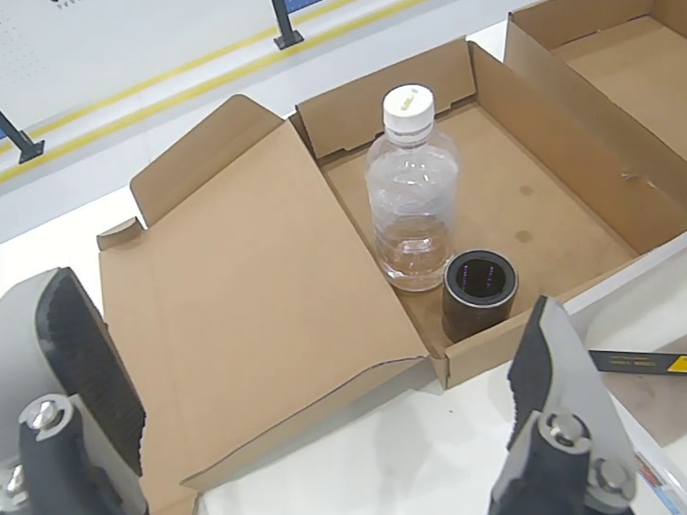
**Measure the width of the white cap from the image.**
Approx. 30 mm.

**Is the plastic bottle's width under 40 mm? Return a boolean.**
False

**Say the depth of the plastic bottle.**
Approx. 296 mm.

